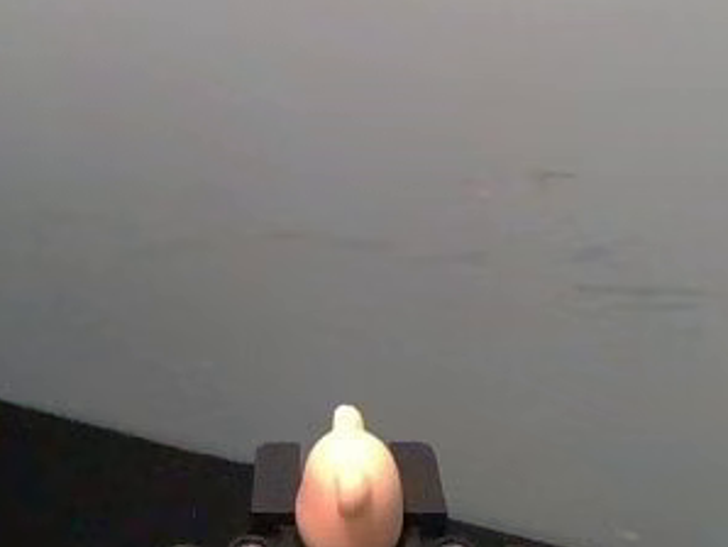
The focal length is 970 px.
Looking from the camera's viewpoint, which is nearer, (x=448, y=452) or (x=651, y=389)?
(x=651, y=389)

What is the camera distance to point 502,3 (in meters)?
0.434

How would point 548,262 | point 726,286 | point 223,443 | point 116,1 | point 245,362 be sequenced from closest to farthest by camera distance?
point 726,286
point 548,262
point 116,1
point 245,362
point 223,443

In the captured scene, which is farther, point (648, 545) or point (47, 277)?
point (47, 277)

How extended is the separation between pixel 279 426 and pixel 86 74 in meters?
0.266

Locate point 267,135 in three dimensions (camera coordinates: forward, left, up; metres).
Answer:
(0.548, 0.056, 0.080)

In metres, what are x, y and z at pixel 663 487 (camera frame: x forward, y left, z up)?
(0.509, -0.150, -0.106)

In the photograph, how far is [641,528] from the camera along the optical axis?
52.9 centimetres

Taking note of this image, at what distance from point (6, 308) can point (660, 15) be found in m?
0.587

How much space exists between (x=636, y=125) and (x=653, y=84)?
0.069 ft

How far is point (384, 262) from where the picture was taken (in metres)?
0.542

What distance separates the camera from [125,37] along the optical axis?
57.5cm

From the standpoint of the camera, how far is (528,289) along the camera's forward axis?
49.8 cm

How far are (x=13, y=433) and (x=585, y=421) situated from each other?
0.484 meters

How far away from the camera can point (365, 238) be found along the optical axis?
54.2cm

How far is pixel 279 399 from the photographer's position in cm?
64.3

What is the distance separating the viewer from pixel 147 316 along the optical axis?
685 mm

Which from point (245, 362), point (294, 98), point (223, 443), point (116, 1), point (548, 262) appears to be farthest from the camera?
point (223, 443)

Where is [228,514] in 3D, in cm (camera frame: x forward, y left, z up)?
(63.5, 8.8, -15.4)

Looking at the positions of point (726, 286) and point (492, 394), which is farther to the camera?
point (492, 394)

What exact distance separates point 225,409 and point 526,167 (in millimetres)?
311

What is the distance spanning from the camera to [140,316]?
27.09 inches

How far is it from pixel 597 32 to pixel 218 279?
12.06 inches
